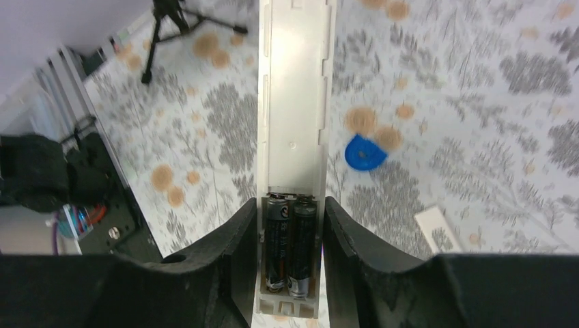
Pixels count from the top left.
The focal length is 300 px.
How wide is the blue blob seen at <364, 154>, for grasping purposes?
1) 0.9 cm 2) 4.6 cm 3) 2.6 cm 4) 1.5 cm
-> 2
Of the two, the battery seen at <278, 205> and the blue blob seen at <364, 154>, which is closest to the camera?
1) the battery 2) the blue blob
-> 1
